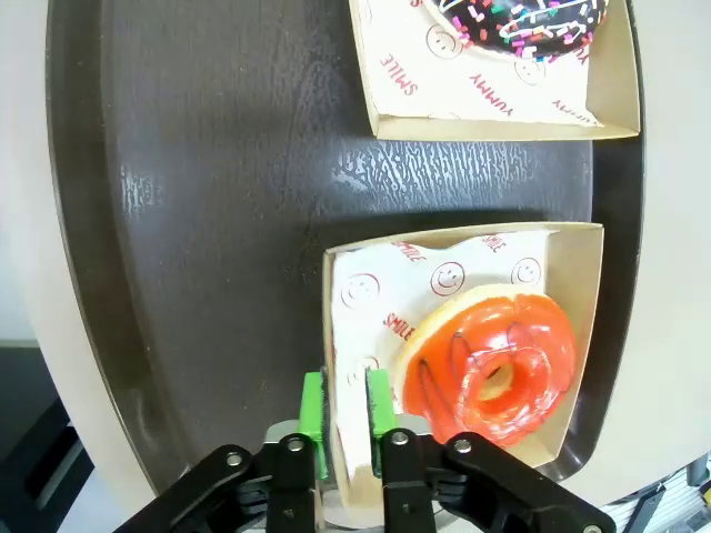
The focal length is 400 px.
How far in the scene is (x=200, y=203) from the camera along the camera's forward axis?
179 mm

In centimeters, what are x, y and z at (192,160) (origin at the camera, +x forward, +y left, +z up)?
(17.3, 7.6, 5.2)

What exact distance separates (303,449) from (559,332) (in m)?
0.13

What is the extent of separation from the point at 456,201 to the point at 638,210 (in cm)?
9.9

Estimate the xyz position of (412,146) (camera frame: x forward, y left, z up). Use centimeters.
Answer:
(17.8, -2.7, 5.8)

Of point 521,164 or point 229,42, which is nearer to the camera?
point 229,42

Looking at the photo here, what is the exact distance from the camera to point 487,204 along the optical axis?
0.19m

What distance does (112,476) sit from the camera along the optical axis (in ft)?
0.78

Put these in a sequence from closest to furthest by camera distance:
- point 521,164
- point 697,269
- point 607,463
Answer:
point 521,164, point 697,269, point 607,463

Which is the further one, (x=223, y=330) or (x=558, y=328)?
(x=223, y=330)

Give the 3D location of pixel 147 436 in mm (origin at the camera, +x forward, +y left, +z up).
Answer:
(201, 122, -97)

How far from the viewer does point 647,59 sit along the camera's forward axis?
0.17 m

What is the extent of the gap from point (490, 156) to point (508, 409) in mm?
120

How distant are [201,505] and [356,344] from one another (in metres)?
0.10

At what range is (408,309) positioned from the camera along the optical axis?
0.17m

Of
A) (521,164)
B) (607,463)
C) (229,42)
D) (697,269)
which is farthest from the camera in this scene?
(607,463)

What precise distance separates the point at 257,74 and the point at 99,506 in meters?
1.74

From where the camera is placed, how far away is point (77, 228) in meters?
0.16

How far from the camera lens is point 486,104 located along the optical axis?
0.546ft

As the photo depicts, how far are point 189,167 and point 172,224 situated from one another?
0.03 m

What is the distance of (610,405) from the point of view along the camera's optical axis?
0.24 meters

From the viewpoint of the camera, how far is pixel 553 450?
0.649ft

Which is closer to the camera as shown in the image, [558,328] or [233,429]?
[558,328]
